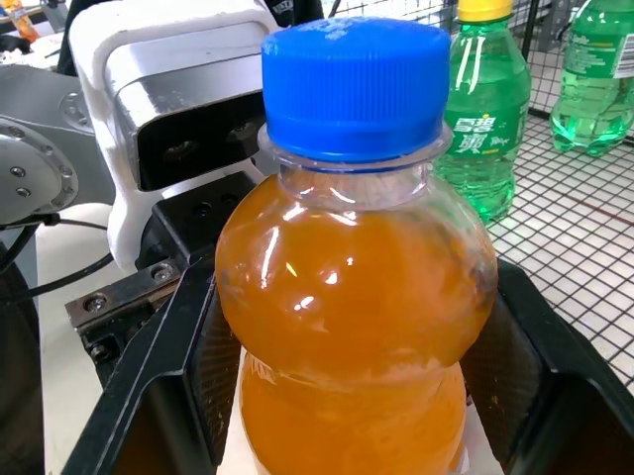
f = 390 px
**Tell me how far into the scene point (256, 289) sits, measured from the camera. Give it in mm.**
65 millimeters

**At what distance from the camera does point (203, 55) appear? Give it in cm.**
8.9 centimeters

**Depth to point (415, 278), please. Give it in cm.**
6.0 centimeters

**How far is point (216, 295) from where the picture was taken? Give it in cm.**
7.2 centimeters

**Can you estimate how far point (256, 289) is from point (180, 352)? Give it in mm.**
15 millimeters

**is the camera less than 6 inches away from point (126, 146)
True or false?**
True

